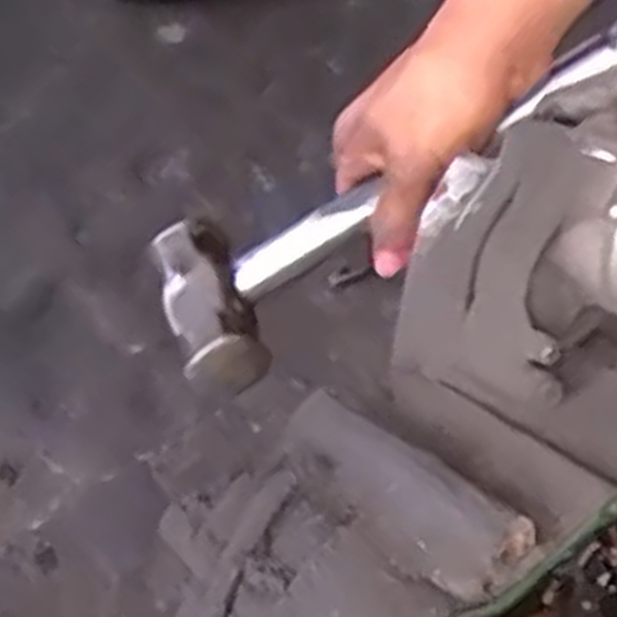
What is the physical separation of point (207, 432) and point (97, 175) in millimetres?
352

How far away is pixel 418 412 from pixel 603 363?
69 mm

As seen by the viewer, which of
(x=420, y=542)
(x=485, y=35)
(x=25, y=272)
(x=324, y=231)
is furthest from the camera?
(x=25, y=272)

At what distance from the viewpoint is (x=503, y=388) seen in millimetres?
384

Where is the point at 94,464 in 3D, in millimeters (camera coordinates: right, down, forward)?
(-164, 120, 796)

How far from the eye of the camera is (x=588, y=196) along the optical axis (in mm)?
364

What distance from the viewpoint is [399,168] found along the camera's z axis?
50.1 cm

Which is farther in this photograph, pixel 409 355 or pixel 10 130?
pixel 10 130

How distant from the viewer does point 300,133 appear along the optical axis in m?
1.09

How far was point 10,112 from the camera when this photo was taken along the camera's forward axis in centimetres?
114.1

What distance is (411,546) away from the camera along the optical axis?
33.3 centimetres

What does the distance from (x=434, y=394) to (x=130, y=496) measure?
43.7 cm

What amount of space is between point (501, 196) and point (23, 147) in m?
0.81

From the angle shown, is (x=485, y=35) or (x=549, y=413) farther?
(x=485, y=35)

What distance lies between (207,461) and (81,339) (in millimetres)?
166

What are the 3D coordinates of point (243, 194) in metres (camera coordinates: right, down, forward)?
(-0.065, -0.112, 1.047)

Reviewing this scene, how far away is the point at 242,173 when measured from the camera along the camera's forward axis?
1053 millimetres

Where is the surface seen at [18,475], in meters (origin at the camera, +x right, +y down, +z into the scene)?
(-0.223, 0.129, 0.790)

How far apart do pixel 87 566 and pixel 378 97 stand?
0.41 m

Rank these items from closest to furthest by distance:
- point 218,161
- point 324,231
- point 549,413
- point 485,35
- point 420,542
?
1. point 420,542
2. point 549,413
3. point 485,35
4. point 324,231
5. point 218,161

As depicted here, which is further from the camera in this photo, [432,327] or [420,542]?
[432,327]

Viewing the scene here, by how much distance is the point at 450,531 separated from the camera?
33.0cm

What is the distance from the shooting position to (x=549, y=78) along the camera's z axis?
51.3 cm
